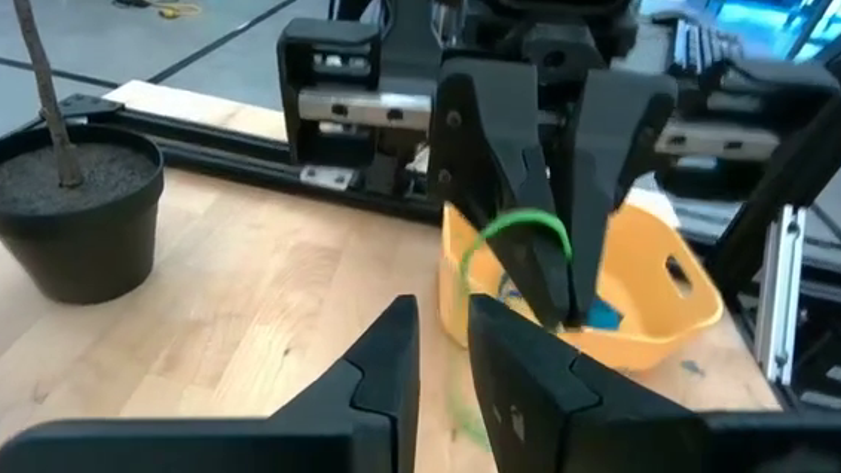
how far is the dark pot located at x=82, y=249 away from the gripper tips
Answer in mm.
About 296 mm straight-line.

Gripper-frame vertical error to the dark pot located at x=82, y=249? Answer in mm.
Shift 66 mm down.

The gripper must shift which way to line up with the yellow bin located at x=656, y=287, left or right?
Easy: right.

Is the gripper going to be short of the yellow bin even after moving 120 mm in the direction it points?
yes

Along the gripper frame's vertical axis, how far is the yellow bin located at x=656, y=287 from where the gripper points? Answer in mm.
It's 136 mm down in the gripper's frame.

